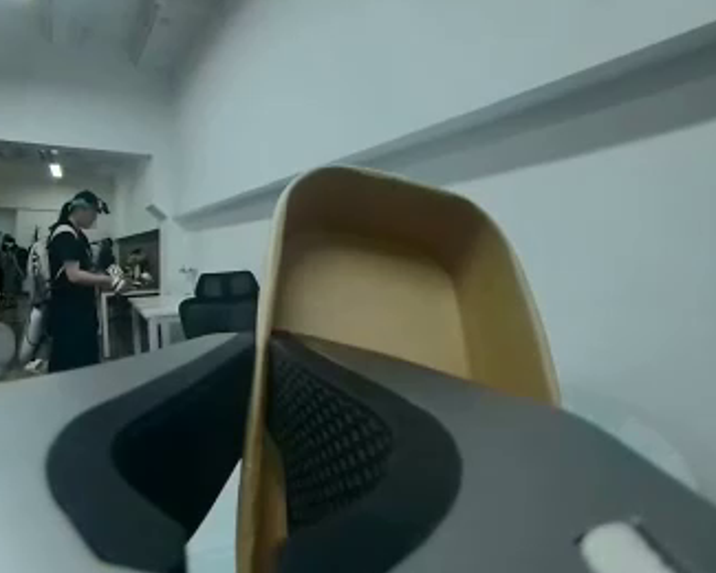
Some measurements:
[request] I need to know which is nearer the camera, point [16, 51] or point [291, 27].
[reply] point [291, 27]
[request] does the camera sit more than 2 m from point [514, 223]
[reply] no
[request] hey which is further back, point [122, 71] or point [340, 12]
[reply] point [122, 71]
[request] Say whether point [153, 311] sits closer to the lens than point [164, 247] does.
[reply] yes
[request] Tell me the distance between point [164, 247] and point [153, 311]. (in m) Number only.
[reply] 1.19
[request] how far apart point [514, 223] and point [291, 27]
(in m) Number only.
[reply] 1.30
